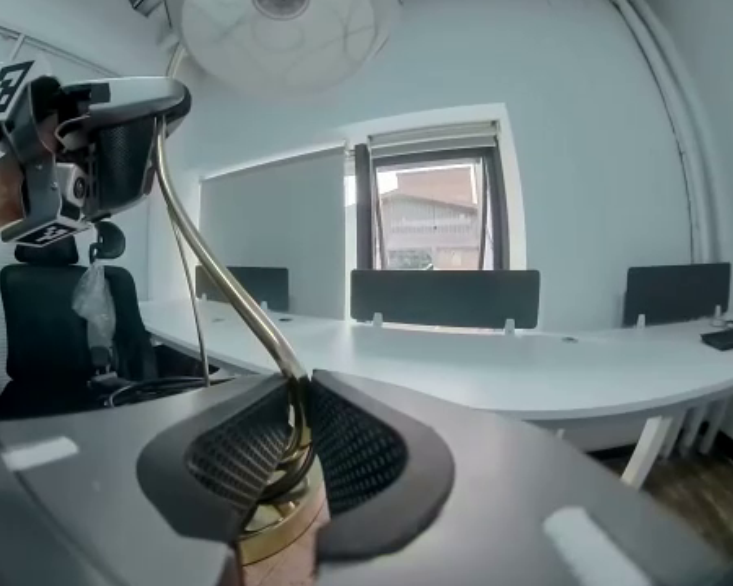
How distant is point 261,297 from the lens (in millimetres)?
1283

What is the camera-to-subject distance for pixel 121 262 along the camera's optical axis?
3.596 feet

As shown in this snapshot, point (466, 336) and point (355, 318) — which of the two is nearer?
point (466, 336)

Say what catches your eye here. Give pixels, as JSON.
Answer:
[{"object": "window", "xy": [432, 212]}, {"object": "black office chair", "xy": [61, 314]}]

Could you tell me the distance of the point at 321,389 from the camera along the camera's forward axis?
0.330 ft

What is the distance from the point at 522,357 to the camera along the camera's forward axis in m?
0.741

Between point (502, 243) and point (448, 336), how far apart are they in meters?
0.626

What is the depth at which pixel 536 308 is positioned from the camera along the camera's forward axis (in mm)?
939

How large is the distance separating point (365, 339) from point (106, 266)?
117.3 cm

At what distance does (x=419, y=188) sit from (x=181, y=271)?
5.805 ft

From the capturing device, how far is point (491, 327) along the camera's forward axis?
0.995 meters

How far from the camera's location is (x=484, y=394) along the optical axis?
0.549 metres

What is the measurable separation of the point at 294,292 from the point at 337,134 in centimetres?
94.8

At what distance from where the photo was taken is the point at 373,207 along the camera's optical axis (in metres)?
1.367

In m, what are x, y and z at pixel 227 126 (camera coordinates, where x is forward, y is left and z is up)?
(1.273, 0.929, 1.153)

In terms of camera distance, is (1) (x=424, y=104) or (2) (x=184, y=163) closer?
(1) (x=424, y=104)

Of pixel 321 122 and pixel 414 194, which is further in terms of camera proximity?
pixel 414 194

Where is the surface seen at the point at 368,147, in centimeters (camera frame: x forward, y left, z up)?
(124.5, -4.0, 81.2)
